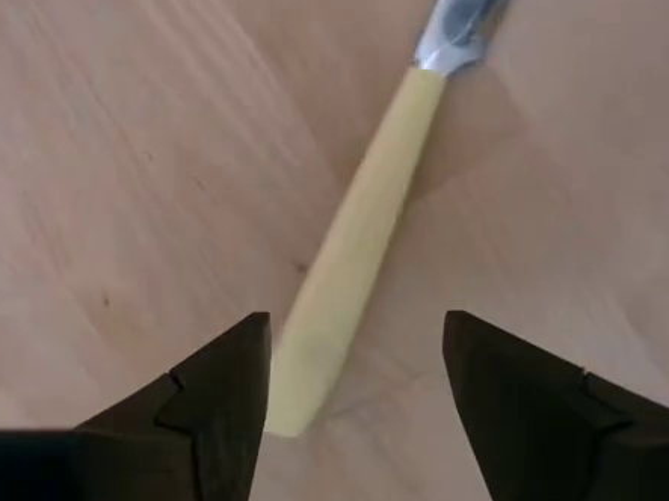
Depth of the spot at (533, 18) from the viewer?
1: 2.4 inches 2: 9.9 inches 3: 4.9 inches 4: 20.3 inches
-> 3
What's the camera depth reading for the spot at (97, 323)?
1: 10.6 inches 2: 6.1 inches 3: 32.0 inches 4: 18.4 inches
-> 2
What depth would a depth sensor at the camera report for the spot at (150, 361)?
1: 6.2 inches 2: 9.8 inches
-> 1
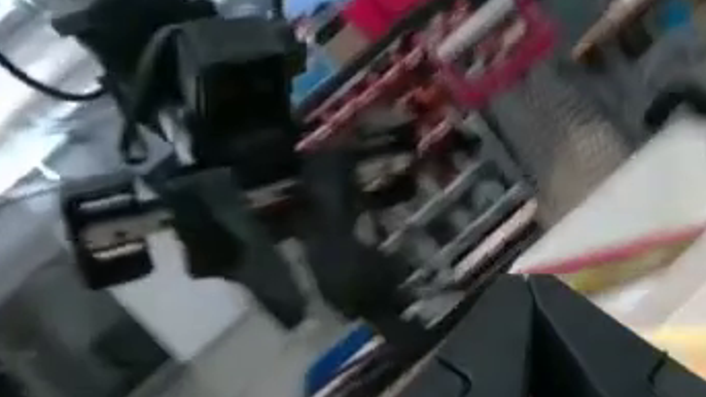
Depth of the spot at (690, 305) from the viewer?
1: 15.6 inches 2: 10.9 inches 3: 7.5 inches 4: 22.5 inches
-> 1
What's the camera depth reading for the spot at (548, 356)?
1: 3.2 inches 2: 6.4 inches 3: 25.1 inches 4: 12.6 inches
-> 1
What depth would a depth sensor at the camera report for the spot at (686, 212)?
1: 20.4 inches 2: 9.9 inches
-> 1
